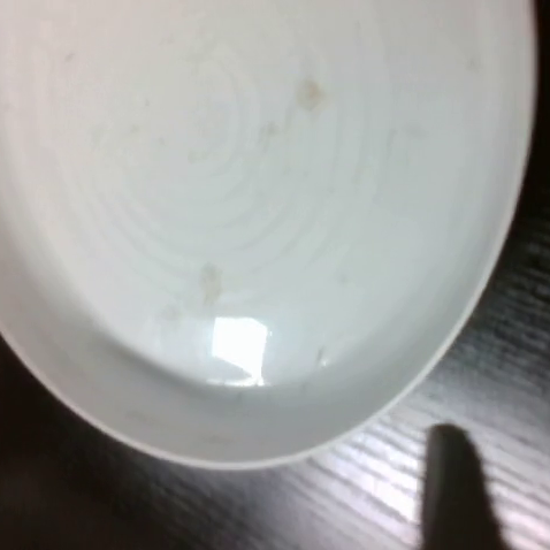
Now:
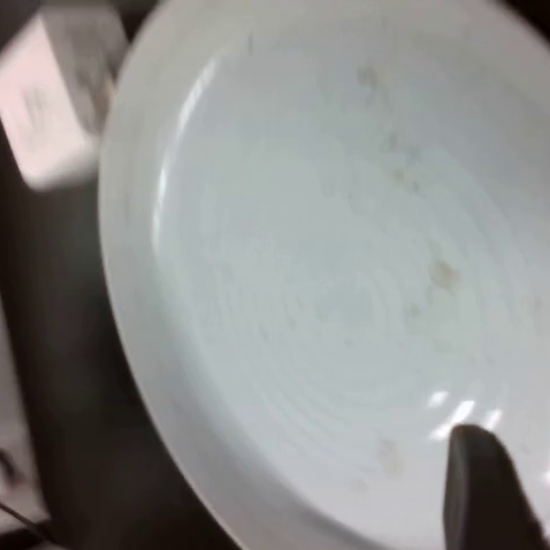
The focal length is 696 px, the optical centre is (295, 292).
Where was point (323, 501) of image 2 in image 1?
[126, 328]
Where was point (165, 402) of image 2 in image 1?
out of view
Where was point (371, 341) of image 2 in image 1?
[217, 159]
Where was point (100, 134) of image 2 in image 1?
out of view
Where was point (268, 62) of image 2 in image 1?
out of view
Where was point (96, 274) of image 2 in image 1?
out of view
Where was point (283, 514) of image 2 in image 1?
[78, 339]
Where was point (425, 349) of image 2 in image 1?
[271, 172]
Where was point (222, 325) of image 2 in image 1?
[48, 126]
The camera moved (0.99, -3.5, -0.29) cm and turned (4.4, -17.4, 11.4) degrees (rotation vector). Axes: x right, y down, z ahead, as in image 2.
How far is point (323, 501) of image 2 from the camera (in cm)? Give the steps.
Same point in image 1: (126, 328)
Lens distortion: small
Without the rotation = (126, 328) rotated by (-4.4, 17.4, -11.4) degrees = (354, 392)
Parallax in y = 392 - 501 = -109 px
Pixels from centre = 392 - 292 = 100 px
Depth = (focal length × move down - pixels from centre × move ahead) / parallax = (696 × (-3.5) - 100 × (-0.29)) / (-109) = (-2436 - (-29)) / (-109) = -2407 / (-109) = 22.1 cm
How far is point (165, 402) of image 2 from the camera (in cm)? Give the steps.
Same point in image 1: out of view, so can't triangulate
Depth by eye ≈ 24.9 cm
